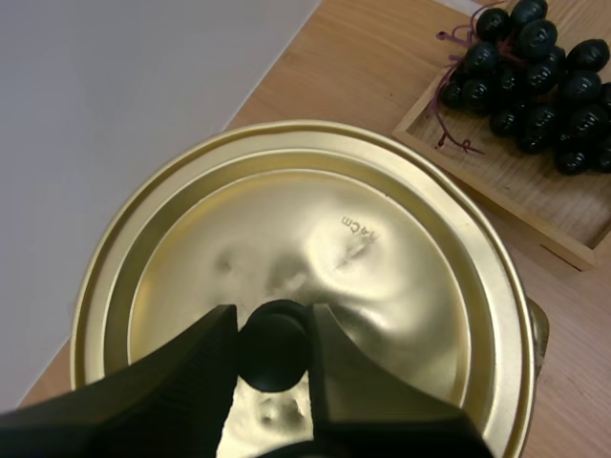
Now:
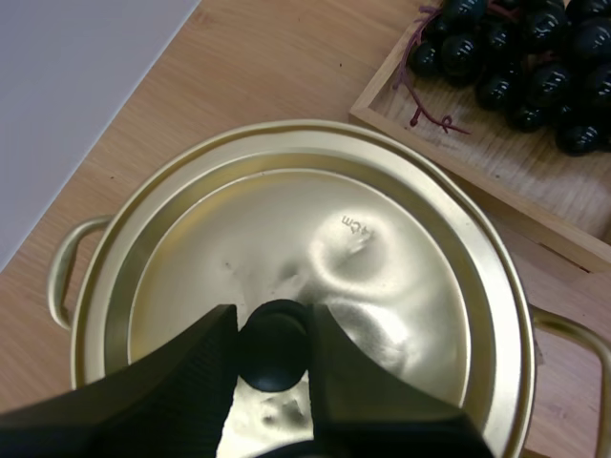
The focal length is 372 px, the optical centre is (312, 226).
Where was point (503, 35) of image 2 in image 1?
[512, 79]
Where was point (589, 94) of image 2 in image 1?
[573, 129]
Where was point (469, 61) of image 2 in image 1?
[483, 99]
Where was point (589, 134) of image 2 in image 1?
[579, 158]
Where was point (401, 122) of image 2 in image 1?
[432, 143]
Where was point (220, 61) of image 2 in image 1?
[299, 90]
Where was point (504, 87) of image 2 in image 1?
[511, 119]
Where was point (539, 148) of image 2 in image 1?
[545, 167]
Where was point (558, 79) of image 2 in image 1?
[548, 116]
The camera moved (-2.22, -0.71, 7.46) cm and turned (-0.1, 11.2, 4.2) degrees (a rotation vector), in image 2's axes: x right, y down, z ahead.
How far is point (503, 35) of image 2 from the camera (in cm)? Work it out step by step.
In image 1: (512, 79)
Lens distortion: small
Corrected for the turn = (512, 79) rotated by (0.1, -11.2, -4.2) degrees = (416, 79)
Disparity in x = 416 - 503 = -87 px
Pixels from centre = 416 - 312 = 104 px
Depth = (focal length * move right - pixels from centre * move ahead) / disparity = (372 * (-2.22) - 104 * 7.46) / (-87) = (-825.84 - 775.84) / (-87) = -1601.68 / (-87) = 18.4 cm
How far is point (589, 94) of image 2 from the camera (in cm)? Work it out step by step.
In image 1: (573, 129)
Lens distortion: small
Corrected for the turn = (573, 129) rotated by (0.1, -11.2, -4.2) degrees = (470, 124)
Disparity in x = 470 - 589 = -119 px
Pixels from centre = 470 - 312 = 158 px
Depth = (focal length * move right - pixels from centre * move ahead) / disparity = (372 * (-2.22) - 158 * 7.46) / (-119) = (-825.84 - 1178.68) / (-119) = -2004.52 / (-119) = 16.8 cm
